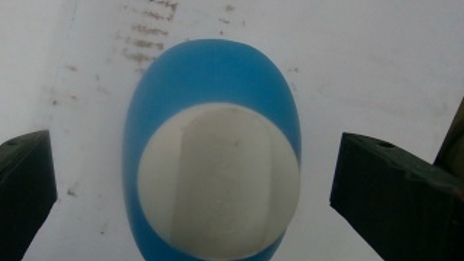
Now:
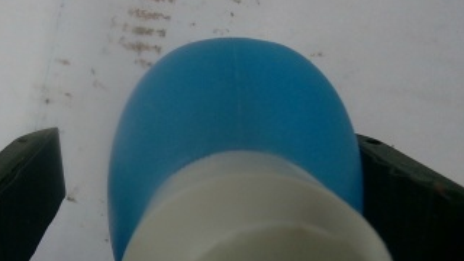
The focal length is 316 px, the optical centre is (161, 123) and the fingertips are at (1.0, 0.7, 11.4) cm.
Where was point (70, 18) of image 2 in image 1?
[79, 30]
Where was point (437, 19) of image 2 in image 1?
[394, 44]
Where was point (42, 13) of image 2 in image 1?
[55, 25]
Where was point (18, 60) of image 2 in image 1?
[30, 65]
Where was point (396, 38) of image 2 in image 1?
[360, 58]
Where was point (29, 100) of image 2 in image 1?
[38, 101]
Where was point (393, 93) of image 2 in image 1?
[358, 105]
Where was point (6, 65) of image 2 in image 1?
[19, 69]
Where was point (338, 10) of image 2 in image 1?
[312, 33]
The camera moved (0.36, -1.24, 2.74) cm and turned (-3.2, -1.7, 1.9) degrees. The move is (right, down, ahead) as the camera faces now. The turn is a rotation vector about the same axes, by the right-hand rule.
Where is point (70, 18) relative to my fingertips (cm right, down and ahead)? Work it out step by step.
Match in image 1: (79, 30)
Lens distortion: small
With the camera's turn undone = (79, 30) rotated by (3.2, 1.7, -1.9) degrees = (84, 14)
Disparity in x = 84 - 70 = 14 px
Pixels from centre = 84 - 161 = -77 px
Depth = (focal length * move right - pixels from centre * move ahead) / disparity = (316 * 0.36 - (-77) * 2.74) / 14 = (113.76 - (-210.98)) / 14 = 324.74 / 14 = 23.2 cm
Right of the camera = (x - centre x) * depth / focal length = (70 - 161) * 23.2 / 316 = -6.7 cm
Down from the camera = (y - centre y) * depth / focal length = (18 - 123) * 23.2 / 316 = -7.7 cm
From the fingertips = (right, down, depth) - fingertips = (-6.7, -7.7, 23.2) - (1.0, 0.7, 11.4) = (-7.7, -8.4, 11.8) cm
Between the fingers? no
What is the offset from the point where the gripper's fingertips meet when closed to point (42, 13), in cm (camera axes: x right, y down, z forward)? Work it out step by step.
Match in image 1: (55, 25)
Lens distortion: small
With the camera's turn undone = (55, 25) rotated by (3.2, 1.7, -1.9) degrees = (60, 10)
Disparity in x = 60 - 42 = 18 px
Pixels from centre = 60 - 161 = -101 px
Depth = (focal length * move right - pixels from centre * move ahead) / disparity = (316 * 0.36 - (-101) * 2.74) / 18 = (113.76 - (-276.74)) / 18 = 390.5 / 18 = 21.7 cm
Right of the camera = (x - centre x) * depth / focal length = (42 - 161) * 21.7 / 316 = -8.2 cm
Down from the camera = (y - centre y) * depth / focal length = (13 - 123) * 21.7 / 316 = -7.6 cm
From the fingertips = (right, down, depth) - fingertips = (-8.2, -7.6, 21.7) - (1.0, 0.7, 11.4) = (-9.2, -8.3, 10.3) cm
Between the fingers? no
